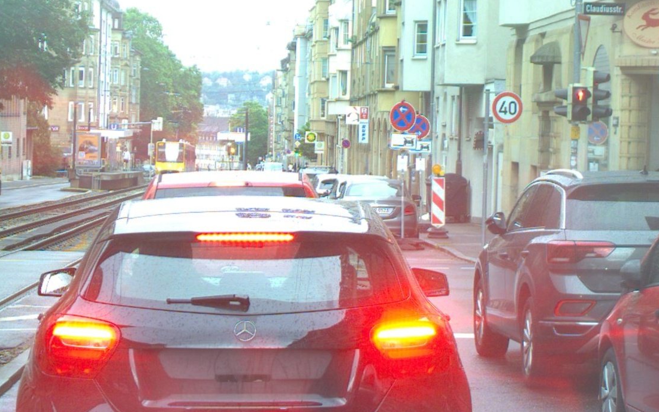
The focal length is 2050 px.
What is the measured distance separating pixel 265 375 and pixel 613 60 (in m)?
31.9

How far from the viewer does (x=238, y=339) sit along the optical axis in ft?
24.7

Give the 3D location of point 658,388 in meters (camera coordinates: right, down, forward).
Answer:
(1.73, 0.96, 10.84)

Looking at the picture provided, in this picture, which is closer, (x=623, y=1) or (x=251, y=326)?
(x=251, y=326)

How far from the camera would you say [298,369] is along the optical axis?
24.8ft

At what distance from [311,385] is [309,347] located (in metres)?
0.14

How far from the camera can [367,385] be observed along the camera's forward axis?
7599 millimetres

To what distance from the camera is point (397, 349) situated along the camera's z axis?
7558 mm

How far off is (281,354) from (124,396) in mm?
597

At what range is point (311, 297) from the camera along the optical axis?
7604 millimetres

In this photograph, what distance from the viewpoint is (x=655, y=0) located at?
35327 millimetres

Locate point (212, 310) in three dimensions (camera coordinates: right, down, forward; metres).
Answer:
(-0.43, 0.39, 7.59)

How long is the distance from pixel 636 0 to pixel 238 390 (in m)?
30.0

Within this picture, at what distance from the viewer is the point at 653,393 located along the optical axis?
11.0 meters

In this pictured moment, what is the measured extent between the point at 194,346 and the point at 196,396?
0.61ft

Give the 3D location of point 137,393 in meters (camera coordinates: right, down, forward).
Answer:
(-0.71, 0.69, 7.54)

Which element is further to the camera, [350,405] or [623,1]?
[623,1]

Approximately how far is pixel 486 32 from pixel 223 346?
5212 centimetres

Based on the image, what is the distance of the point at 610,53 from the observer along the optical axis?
38.7 m

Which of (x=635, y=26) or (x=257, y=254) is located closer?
(x=257, y=254)

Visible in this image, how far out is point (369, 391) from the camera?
738cm
